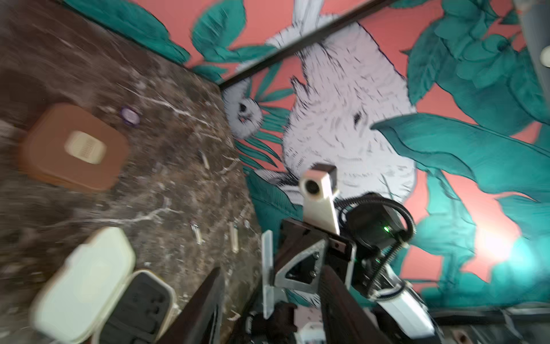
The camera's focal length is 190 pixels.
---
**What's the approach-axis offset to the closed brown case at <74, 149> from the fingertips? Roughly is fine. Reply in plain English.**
8 inches more.

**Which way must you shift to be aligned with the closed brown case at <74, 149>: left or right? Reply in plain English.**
I'm going with left.

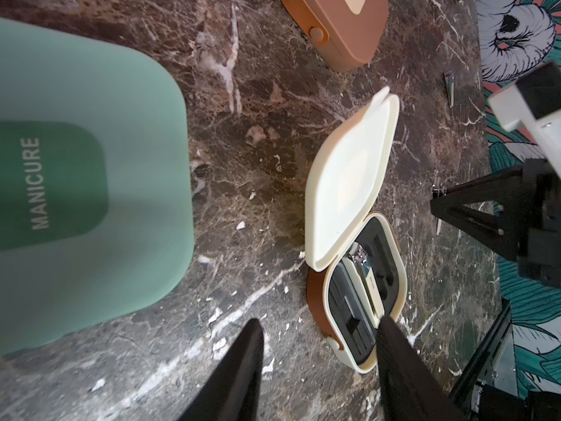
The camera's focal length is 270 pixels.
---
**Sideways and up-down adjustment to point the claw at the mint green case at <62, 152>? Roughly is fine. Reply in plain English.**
4 inches left and 2 inches up, then it's aligned.

